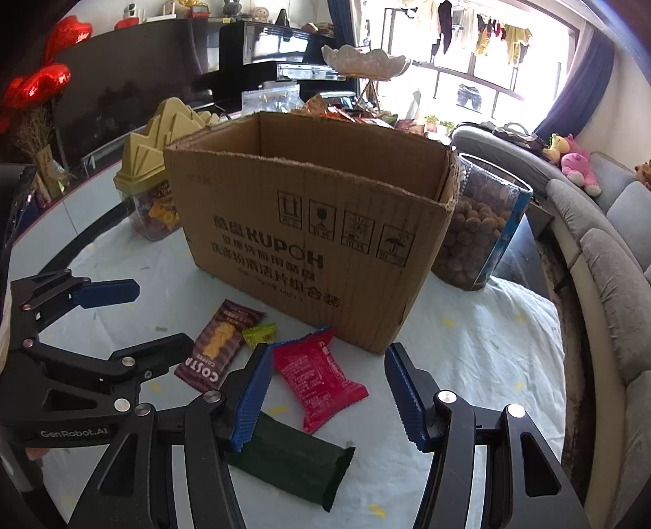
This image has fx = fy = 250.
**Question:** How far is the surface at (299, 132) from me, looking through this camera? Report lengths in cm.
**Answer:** The camera is 25.1 cm from the surface at (299, 132).

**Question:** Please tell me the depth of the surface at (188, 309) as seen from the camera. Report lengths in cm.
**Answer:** It's about 23.2 cm away.

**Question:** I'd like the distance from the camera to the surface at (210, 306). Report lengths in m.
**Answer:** 0.237 m or so.

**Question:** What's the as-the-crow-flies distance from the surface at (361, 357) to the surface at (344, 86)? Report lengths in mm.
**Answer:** My estimate is 2590 mm.

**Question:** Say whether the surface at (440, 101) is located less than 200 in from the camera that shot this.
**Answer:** Yes

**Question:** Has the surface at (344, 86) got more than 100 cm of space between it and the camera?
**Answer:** Yes

